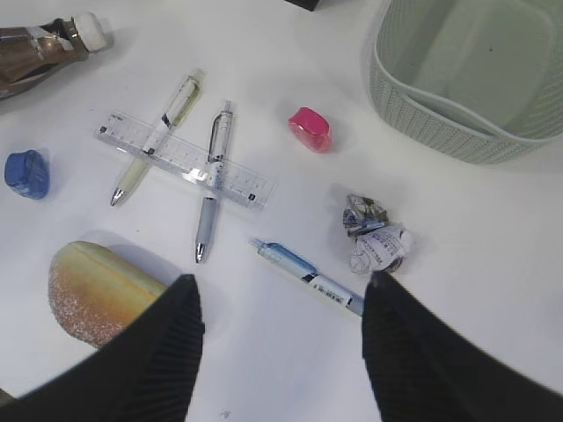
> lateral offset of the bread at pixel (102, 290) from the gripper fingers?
Left by 0.122 metres.
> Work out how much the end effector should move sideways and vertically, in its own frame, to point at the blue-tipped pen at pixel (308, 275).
Right by 0.027 metres / down by 0.131 metres.
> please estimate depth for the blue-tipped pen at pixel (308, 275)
About 0.349 metres.
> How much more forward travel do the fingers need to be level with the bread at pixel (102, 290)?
About 0.153 metres.
